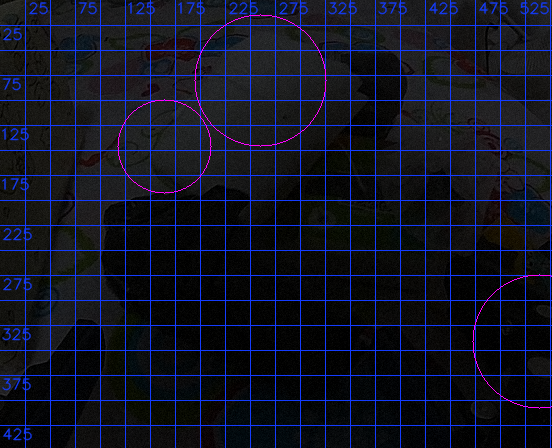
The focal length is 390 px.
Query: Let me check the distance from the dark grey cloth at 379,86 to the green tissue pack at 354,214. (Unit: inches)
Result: 3.4 inches.
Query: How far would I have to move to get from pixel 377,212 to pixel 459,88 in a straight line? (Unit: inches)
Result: 8.0 inches.
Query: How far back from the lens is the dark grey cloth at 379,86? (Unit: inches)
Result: 7.6 inches.
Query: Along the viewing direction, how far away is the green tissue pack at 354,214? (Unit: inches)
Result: 5.7 inches.
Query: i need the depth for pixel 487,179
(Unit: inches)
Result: 5.9 inches.
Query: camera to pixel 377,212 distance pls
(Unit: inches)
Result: 5.7 inches.
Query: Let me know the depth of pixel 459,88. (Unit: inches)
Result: 11.0 inches.
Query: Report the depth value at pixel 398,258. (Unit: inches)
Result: 5.4 inches.
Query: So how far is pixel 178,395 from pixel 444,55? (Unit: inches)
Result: 14.2 inches.
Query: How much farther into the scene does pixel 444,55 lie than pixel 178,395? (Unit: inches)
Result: 8.3 inches.
